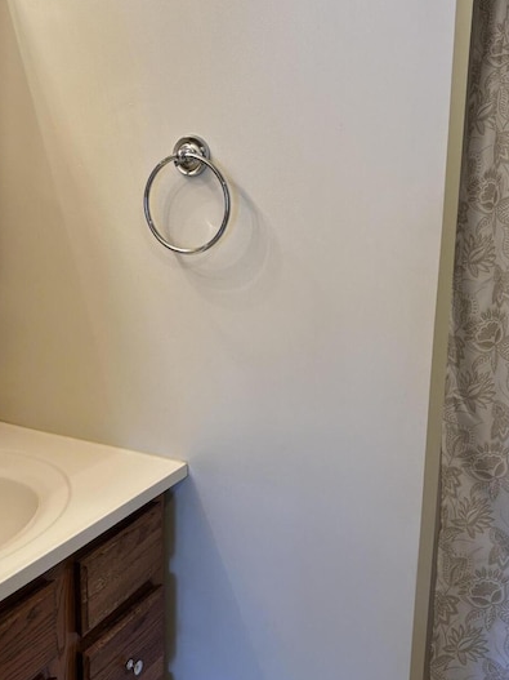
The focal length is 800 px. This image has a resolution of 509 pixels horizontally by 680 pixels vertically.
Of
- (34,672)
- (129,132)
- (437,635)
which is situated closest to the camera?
(34,672)

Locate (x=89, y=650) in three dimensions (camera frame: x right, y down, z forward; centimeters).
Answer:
(-28, 52, 134)

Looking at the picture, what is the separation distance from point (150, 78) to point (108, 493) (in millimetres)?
746

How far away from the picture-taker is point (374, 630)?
4.77ft

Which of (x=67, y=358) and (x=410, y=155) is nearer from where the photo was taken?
(x=410, y=155)

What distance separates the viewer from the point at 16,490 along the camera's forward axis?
147cm

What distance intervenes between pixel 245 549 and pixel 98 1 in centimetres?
105

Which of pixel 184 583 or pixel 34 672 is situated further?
pixel 184 583

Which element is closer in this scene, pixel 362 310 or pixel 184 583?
pixel 362 310

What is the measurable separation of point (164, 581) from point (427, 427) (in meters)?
0.62

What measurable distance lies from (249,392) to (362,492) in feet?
0.87

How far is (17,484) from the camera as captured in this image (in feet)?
4.81

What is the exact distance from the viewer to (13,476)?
4.85ft

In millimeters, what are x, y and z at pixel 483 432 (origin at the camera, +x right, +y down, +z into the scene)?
(575, 232, 2055)

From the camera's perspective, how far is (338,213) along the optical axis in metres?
1.34

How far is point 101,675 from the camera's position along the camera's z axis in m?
1.39

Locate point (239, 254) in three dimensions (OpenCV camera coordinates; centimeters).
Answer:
(-3, -15, 142)

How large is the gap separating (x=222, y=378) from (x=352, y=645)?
21.1 inches

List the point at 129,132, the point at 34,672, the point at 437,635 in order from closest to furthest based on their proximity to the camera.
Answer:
the point at 34,672 → the point at 129,132 → the point at 437,635

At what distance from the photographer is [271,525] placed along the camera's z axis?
1.50 metres

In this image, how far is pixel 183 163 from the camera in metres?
1.41

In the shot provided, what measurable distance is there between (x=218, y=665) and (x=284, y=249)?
84cm

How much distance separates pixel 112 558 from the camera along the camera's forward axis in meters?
1.38
